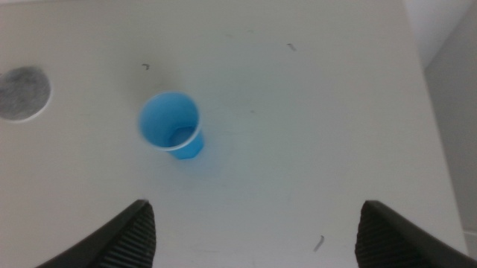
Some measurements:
<question>What's the approach distance from the fingertips to the cup located at (169, 116)? Roughly is fine. Use a full sentence.</question>
<answer>Looking down the gripper's axis, the fingertips are behind the cup located at (169, 116) by 287 mm.</answer>
<question>is the cup located at (169, 116) left of the jaws
True or false?</question>
<answer>true</answer>
